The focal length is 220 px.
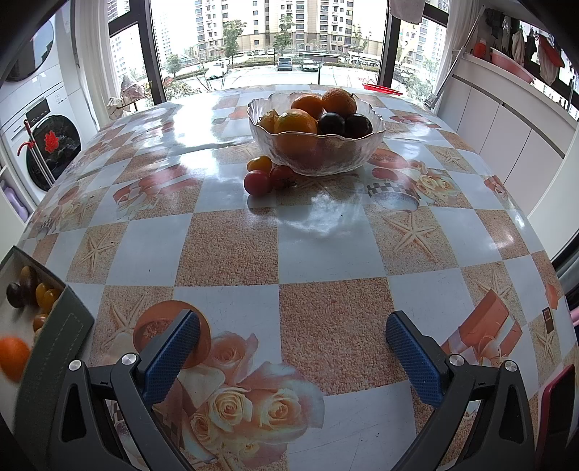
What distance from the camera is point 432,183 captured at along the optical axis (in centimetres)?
18.9

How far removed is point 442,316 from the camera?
11.1 centimetres

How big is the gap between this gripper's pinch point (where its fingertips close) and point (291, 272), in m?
0.020

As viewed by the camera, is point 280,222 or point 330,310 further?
point 280,222

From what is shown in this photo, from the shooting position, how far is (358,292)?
0.405 feet

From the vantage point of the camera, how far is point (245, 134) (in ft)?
0.783

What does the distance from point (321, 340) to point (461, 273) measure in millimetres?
115

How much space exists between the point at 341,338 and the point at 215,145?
231 millimetres

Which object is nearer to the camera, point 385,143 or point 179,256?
point 179,256

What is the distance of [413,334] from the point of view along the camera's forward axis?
8.2 cm

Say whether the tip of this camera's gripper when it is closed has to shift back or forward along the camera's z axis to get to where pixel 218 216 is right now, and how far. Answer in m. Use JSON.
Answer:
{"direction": "forward", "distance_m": 0.028}

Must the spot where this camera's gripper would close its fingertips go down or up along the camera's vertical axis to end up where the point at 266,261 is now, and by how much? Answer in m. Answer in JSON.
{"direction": "up", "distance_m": 0.026}

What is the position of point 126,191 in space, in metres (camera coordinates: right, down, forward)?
(-0.175, -0.059, 0.184)

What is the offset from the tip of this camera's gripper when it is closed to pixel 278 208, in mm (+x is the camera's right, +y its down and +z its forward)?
(-9, -64, 32)

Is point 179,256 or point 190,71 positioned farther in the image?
point 190,71

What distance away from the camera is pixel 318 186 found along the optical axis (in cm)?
17.9

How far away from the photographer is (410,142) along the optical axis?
0.241 m

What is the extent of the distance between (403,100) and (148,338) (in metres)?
0.554

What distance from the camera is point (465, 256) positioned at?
137mm

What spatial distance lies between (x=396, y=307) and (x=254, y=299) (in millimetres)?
81

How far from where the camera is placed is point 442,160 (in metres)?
0.221

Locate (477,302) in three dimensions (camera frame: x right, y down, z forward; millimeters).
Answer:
(131, 39, 114)

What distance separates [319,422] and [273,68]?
300.1 centimetres

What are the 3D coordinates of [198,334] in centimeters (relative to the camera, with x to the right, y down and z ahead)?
(-5.0, 4.7, 10.6)

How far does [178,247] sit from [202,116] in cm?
26.3

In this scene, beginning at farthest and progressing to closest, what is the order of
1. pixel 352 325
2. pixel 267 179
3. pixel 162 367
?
1. pixel 267 179
2. pixel 352 325
3. pixel 162 367

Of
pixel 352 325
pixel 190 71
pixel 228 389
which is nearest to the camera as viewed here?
pixel 228 389
